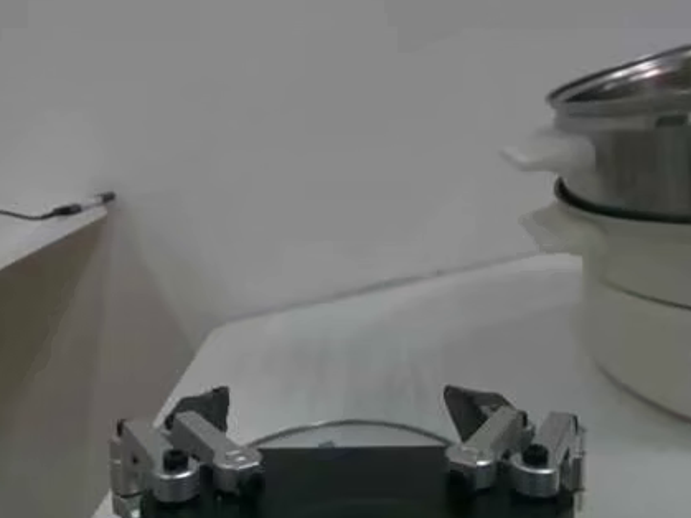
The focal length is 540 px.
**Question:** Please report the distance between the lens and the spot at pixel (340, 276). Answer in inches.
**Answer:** 29.5 in.

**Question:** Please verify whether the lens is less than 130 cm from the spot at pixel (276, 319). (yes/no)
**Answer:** Yes.

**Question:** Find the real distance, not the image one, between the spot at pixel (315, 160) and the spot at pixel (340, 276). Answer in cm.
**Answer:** 16.0 cm.

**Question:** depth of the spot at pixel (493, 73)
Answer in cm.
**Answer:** 65.9 cm.

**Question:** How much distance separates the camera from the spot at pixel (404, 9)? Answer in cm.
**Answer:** 64.4 cm.

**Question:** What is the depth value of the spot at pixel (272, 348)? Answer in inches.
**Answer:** 25.2 in.

